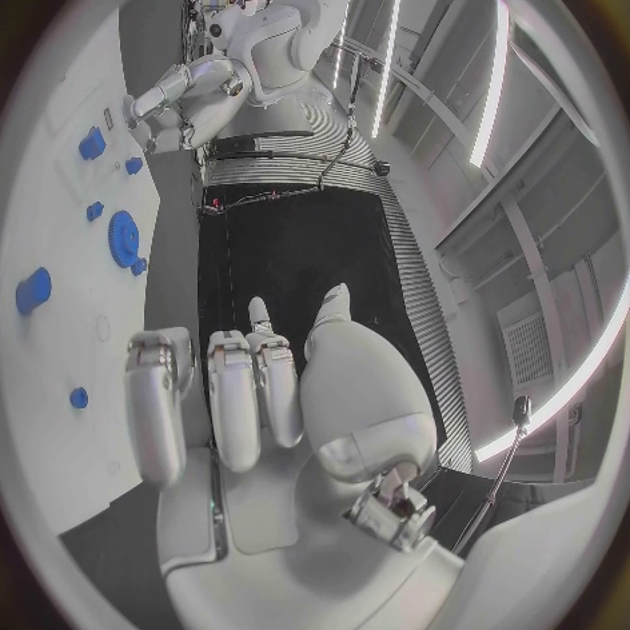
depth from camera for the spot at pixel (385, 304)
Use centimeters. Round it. 118
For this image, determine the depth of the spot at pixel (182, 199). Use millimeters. 400
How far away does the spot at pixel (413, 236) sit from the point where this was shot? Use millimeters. 1577
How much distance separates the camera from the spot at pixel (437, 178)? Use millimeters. 2054
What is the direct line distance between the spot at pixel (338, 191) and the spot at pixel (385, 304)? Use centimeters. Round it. 75
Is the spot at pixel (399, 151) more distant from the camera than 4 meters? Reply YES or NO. NO
